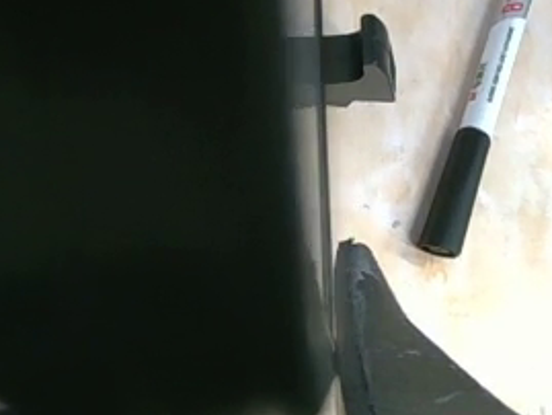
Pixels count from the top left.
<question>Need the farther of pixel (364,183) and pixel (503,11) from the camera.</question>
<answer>Pixel (503,11)</answer>
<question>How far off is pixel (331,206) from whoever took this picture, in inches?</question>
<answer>9.5 inches</answer>
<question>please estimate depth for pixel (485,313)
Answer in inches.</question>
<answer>10.6 inches</answer>
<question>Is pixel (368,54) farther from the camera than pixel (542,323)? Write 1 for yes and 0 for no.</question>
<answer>0</answer>
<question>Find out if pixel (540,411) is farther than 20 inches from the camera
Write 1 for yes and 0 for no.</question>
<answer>0</answer>
